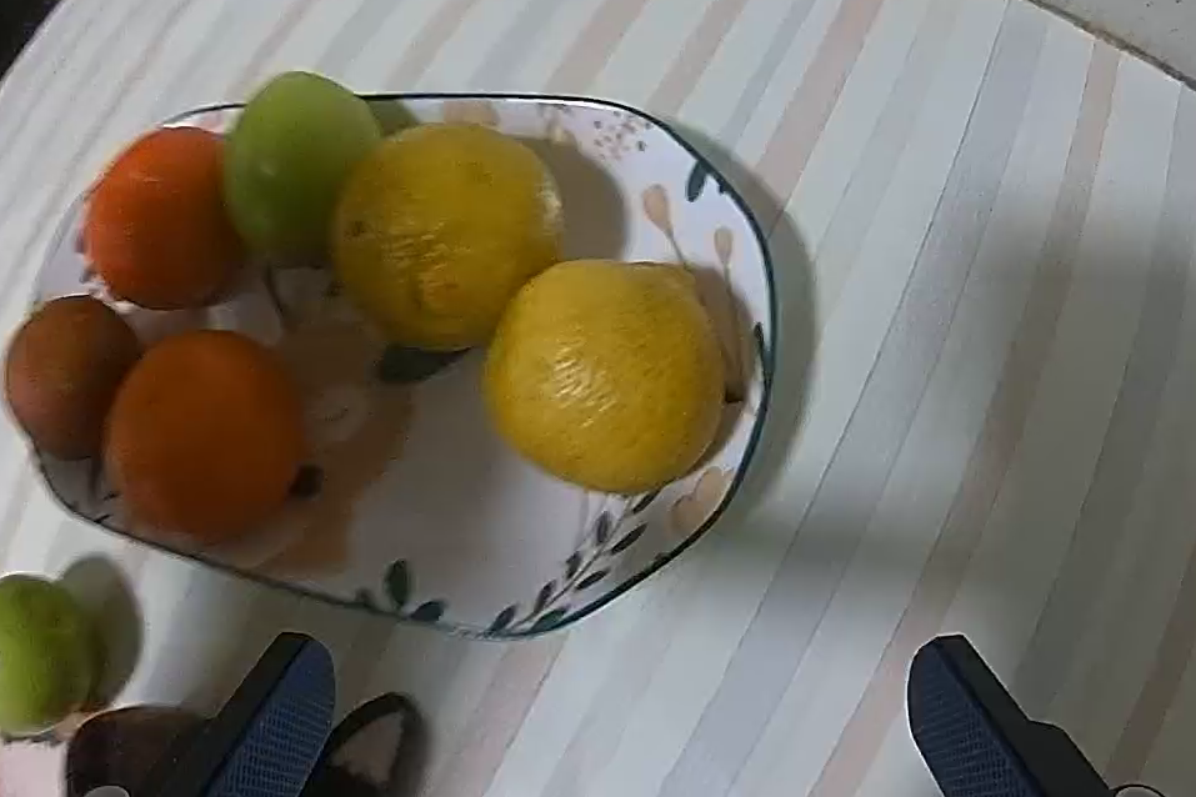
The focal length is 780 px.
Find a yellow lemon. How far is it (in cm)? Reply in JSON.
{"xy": [446, 215], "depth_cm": 17.9}
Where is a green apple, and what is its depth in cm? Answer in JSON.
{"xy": [308, 131], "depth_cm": 20.0}
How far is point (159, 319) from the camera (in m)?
0.254
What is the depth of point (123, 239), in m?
0.208
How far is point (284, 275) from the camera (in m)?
0.248
